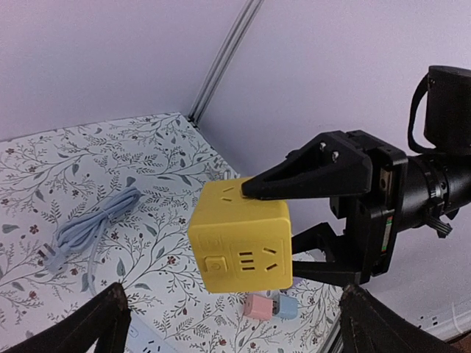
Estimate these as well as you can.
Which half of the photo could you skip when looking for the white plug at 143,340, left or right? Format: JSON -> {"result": "right"}
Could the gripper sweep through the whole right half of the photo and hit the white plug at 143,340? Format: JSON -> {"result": "no"}
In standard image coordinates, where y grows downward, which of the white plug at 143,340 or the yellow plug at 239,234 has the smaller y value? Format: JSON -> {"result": "the yellow plug"}
